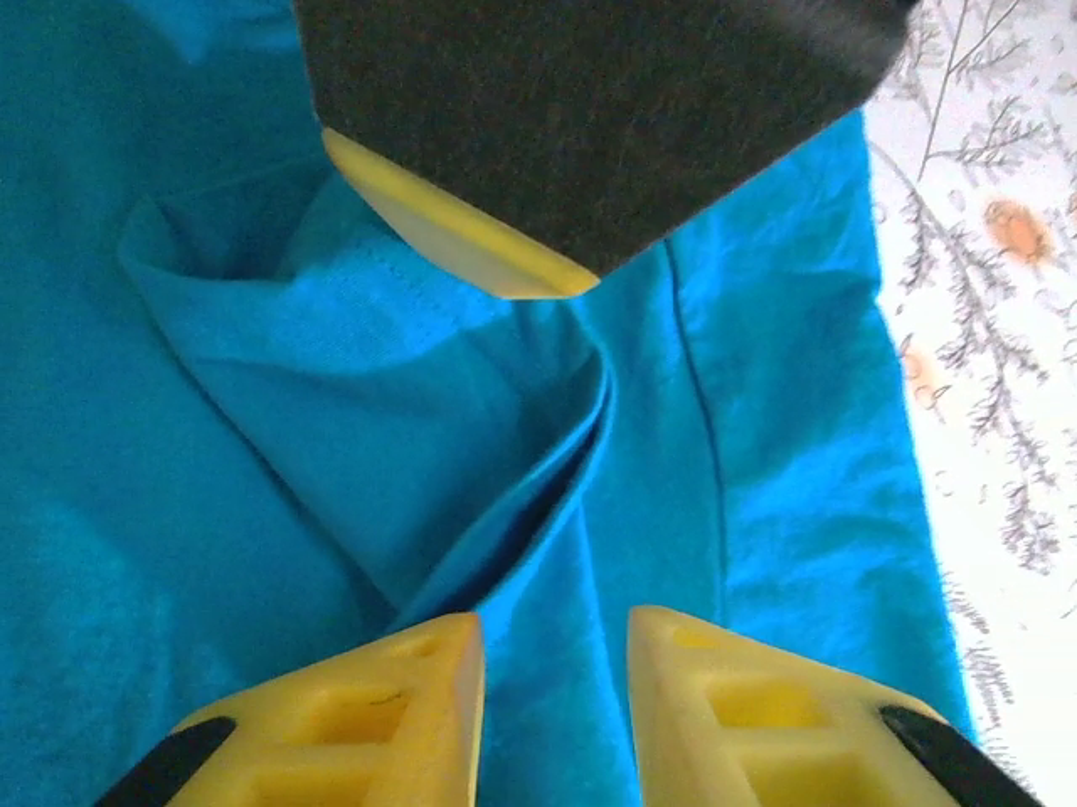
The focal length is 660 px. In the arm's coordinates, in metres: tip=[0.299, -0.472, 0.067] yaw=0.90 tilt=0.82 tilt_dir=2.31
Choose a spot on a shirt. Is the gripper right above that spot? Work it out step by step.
Shirt: at (253, 421)
Where the gripper would land: (526, 645)
Error right in the picture: about -0.054 m
Error up in the picture: about 0.042 m
Picture right, in the arm's axes = (cos(yaw), sin(yaw)) = (cos(0.90), sin(0.90)) = (0.622, 0.783)
Picture up, in the arm's axes = (-sin(yaw), cos(yaw)) = (-0.783, 0.622)
Move = error right * picture right + error up * picture up = -0.054 * (0.622, 0.783) + 0.042 * (-0.783, 0.622) = (-0.066, -0.016) m
New position = tip + move = (0.299, -0.472) + (-0.066, -0.016) = (0.233, -0.488) m
Distance to move = sqrt((-0.066)^2 + (-0.016)^2) = 0.068 m
Lined up (within 0.02 m)? 0.068 >= 0.02, so no
